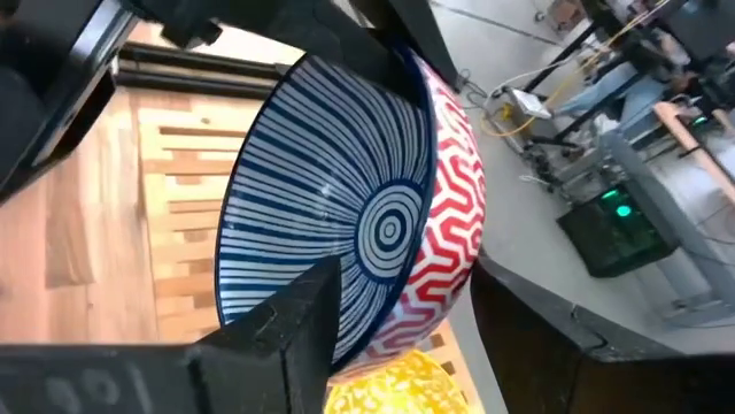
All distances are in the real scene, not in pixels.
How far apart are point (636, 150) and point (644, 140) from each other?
0.069m

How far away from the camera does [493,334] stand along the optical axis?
0.088 m

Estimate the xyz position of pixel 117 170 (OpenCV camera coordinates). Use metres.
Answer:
(-0.209, -0.030, 0.300)

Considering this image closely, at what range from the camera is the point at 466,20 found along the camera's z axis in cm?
320.4

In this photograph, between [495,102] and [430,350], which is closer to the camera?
[430,350]

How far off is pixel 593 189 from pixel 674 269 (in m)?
0.678

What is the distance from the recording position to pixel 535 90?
2.992m

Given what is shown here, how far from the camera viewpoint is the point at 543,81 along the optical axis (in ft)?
9.692

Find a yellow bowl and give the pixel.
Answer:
[385, 385]

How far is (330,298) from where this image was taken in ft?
0.291

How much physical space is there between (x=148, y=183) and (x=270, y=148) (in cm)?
19.0

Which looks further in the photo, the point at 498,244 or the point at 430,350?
the point at 498,244

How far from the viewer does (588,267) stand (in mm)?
2298

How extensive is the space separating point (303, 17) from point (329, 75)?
0.154 feet

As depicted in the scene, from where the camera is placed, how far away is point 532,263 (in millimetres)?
2087

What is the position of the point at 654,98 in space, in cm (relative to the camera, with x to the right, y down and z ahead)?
(171.0, -67.2, 225.9)

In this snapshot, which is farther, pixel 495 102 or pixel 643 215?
pixel 495 102

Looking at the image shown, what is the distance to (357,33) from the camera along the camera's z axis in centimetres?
11.3
